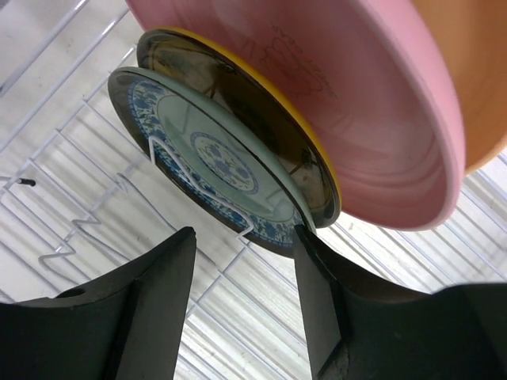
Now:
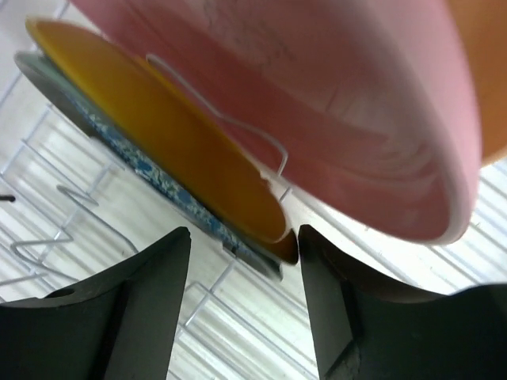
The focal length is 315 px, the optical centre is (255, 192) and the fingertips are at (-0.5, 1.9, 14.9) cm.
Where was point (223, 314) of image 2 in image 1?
[228, 297]
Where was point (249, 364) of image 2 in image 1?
[246, 340]
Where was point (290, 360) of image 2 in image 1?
[282, 337]
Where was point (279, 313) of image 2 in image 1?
[275, 295]
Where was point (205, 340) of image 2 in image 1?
[210, 318]
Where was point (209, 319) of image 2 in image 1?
[215, 301]
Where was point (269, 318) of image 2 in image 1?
[266, 300]
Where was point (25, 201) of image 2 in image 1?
[46, 185]
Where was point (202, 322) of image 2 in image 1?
[209, 303]
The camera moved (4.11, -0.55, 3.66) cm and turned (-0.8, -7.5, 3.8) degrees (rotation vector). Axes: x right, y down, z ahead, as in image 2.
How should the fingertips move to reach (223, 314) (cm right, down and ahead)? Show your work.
Match in image 1: (228, 297)
Lens distortion: small
With the camera's turn undone = (228, 297) rotated by (0.8, 7.5, -3.8) degrees = (276, 292)
Parallax in x = 276 − 223 = 53 px
Pixels from centre = 276 − 255 = 21 px
Depth = (focal length × move right − pixels from centre × move ahead) / parallax = (315 × 4.11 − 21 × 3.66) / 53 = (1294.65 − 76.86) / 53 = 1217.79 / 53 = 23.0 cm
Right of the camera = (x − centre x) × depth / focal length = (223 − 255) × 23.0 / 315 = -2.3 cm
Down from the camera = (y − centre y) × depth / focal length = (314 − 192) × 23.0 / 315 = 8.9 cm
From the fingertips = (right, down, depth) − fingertips = (-2.3, 8.9, 23.0) − (-0.5, 1.9, 14.9) = (-1.8, 7.0, 8.1) cm
Between the fingers? no
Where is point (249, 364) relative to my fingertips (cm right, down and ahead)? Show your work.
Match in image 1: (246, 340)
Lens distortion: small
With the camera's turn undone = (246, 340) rotated by (0.8, 7.5, -3.8) degrees = (297, 335)
Parallax in x = 297 − 249 = 48 px
Pixels from centre = 297 − 255 = 42 px
Depth = (focal length × move right − pixels from centre × move ahead) / parallax = (315 × 4.11 − 42 × 3.66) / 48 = (1294.65 − 153.72) / 48 = 1140.93 / 48 = 23.8 cm
Right of the camera ≈ -0.5 cm
Down from the camera ≈ 13.2 cm
From the fingertips = (right, down, depth) − fingertips = (-0.5, 13.2, 23.8) − (-0.5, 1.9, 14.9) = (0.0, 11.3, 8.9) cm
Between the fingers? no
